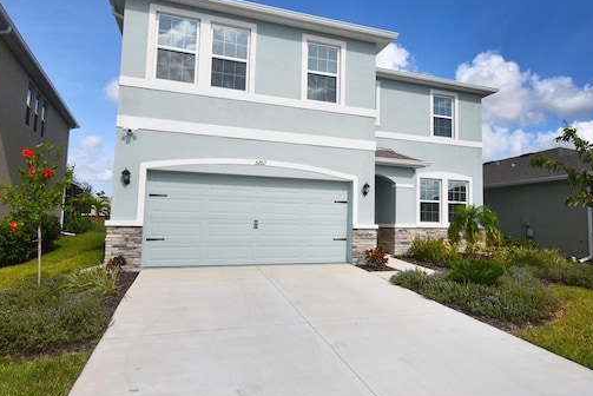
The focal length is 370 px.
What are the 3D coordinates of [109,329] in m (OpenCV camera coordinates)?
(-2.42, 1.70, 4.98)

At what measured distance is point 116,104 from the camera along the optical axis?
28.5 ft

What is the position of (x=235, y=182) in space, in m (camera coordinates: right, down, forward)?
(-1.52, -0.41, 9.34)

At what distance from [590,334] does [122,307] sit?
22.3 feet

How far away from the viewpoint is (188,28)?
9.13 meters

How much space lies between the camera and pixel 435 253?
34.9 ft

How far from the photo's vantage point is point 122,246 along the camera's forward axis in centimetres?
852

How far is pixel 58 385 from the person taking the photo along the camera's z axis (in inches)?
137

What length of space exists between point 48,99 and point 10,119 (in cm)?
495

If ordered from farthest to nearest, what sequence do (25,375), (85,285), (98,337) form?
1. (85,285)
2. (98,337)
3. (25,375)

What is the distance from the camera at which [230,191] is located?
929cm

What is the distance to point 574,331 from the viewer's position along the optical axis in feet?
16.0

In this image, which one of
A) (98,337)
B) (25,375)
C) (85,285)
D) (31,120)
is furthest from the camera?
(31,120)

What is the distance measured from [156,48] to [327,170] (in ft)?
16.7

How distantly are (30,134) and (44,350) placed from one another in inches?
498

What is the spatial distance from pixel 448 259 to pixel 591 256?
240 inches

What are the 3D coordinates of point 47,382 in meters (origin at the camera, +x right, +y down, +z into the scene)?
(-2.26, 1.68, 3.55)

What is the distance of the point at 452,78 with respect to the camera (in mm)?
13025

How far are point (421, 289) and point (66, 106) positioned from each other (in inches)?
718

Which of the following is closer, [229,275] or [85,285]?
[85,285]

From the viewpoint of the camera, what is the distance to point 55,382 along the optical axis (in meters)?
3.54

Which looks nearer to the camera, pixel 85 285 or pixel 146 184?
pixel 85 285

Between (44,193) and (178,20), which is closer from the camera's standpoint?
(44,193)
